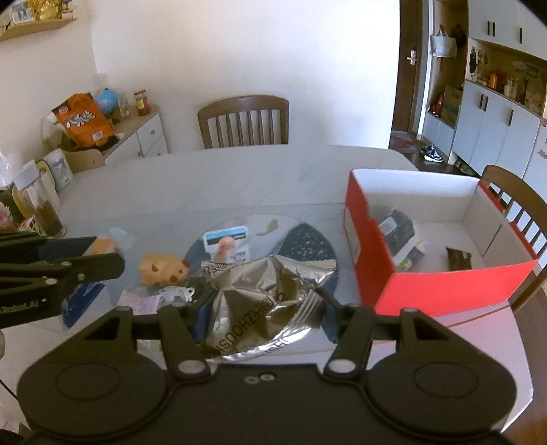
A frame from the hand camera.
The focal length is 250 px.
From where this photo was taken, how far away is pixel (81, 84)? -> 0.88 m.
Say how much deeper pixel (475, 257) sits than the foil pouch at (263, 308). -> 0.24 m.
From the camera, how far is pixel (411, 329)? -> 0.07 m.
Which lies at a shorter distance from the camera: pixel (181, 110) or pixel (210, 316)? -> Pixel (210, 316).
